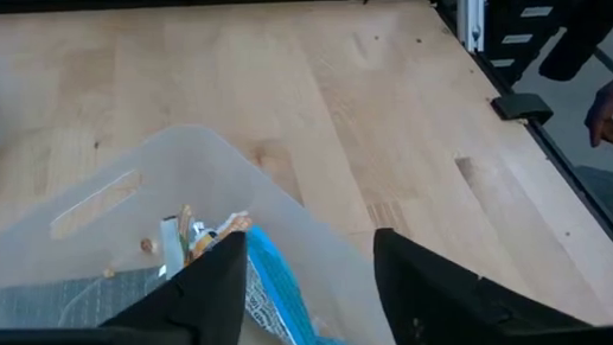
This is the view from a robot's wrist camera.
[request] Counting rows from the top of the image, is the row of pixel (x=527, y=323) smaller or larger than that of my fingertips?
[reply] larger
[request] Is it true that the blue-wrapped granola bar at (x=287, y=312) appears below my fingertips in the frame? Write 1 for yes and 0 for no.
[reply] 1
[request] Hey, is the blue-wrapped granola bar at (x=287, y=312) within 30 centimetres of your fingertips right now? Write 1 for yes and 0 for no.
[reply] 1
